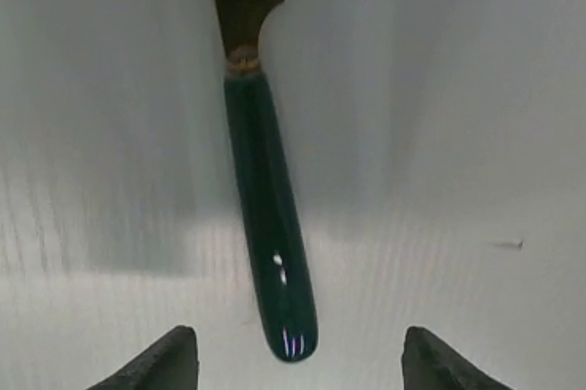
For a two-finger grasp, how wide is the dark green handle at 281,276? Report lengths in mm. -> about 13 mm
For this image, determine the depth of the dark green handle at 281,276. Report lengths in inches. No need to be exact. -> about 6 in
